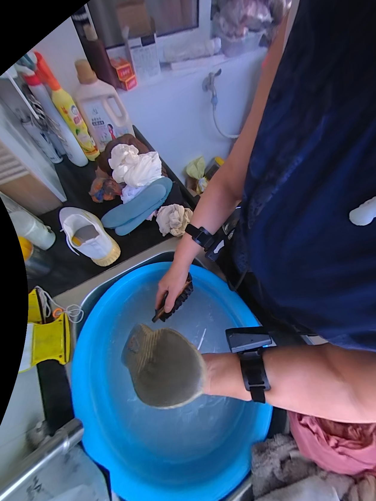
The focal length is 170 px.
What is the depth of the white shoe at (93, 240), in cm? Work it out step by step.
Edges: (64, 207), (108, 266)
Actual size across the line of sight: about 21.1 cm
Apparent size = sqrt((108 - 64)^2 + (266 - 207)^2) = 74 px
Depth = focal length * actual size / apparent size = 170 * 21.1 / 74 = 48.5 cm
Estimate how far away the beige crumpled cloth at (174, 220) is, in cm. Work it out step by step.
Edges: (156, 217), (191, 217)
Actual size across the line of sight: about 11.0 cm
Apparent size = 191 - 156 = 35 px
Depth = focal length * actual size / apparent size = 170 * 11.0 / 35 = 53.4 cm
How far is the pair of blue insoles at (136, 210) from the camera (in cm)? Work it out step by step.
Edges: (104, 227), (172, 182)
Actual size across the line of sight: about 26.3 cm
Apparent size = sqrt((172 - 104)^2 + (227 - 182)^2) = 82 px
Depth = focal length * actual size / apparent size = 170 * 26.3 / 82 = 54.5 cm
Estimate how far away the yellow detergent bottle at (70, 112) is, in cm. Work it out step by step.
Edges: (33, 51), (98, 156)
Actual size across the line of sight: about 42.2 cm
Apparent size = sqrt((98 - 33)^2 + (156 - 51)^2) = 123 px
Depth = focal length * actual size / apparent size = 170 * 42.2 / 123 = 58.3 cm
